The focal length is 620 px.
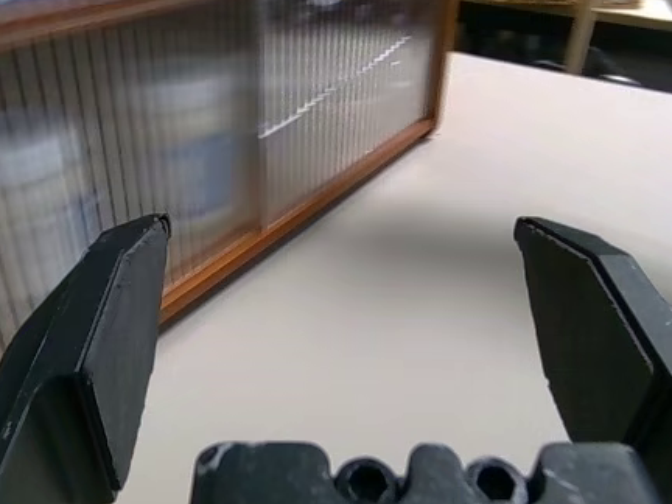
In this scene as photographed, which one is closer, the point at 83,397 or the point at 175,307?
the point at 83,397

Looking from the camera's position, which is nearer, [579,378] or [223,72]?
[579,378]

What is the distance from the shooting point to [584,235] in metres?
0.096

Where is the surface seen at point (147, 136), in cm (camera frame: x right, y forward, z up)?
(-8.2, 25.9, 5.0)

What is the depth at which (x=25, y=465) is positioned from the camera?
0.064 metres

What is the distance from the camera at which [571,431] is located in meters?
0.094

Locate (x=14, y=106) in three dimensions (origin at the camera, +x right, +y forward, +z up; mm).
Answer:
(-113, 205, 51)

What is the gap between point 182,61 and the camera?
10.33 inches

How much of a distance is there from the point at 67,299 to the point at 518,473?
5.5 cm

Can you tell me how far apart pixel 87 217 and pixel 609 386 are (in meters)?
0.219

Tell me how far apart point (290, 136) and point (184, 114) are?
8.2cm

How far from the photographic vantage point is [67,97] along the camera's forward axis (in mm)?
221

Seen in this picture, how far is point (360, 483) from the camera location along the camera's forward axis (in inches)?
2.57

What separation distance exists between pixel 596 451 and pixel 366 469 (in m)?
0.023

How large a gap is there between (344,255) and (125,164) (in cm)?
16.8

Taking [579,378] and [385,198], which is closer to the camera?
[579,378]

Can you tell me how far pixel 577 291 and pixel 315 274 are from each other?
283 mm

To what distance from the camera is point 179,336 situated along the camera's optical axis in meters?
0.313

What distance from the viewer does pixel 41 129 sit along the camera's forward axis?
8.53 inches

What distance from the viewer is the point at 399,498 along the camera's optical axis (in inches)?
2.46

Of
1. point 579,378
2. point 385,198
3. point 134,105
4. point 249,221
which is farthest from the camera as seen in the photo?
point 385,198

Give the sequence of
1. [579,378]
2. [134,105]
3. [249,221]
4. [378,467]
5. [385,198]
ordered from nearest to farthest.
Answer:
[378,467]
[579,378]
[134,105]
[249,221]
[385,198]

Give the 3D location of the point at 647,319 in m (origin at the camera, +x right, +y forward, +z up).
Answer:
(0.038, 0.077, -0.008)
